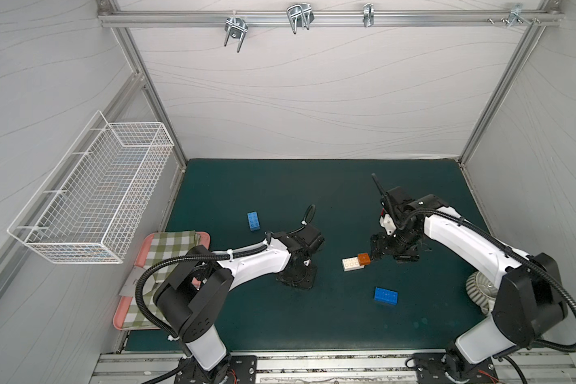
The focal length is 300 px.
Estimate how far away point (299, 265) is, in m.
0.693
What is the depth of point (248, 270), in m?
0.528
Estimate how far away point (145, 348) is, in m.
0.802
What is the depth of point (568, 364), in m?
0.784
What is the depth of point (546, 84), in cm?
84.8
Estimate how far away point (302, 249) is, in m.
0.667
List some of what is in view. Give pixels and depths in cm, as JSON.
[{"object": "aluminium base rail", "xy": [338, 369], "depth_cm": 76.3}]
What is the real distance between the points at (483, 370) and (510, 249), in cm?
46.7
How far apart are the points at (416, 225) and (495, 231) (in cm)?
64.5
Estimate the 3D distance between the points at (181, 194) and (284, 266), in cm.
67.9
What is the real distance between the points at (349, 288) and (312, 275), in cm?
16.3
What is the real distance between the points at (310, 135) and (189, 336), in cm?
87.6
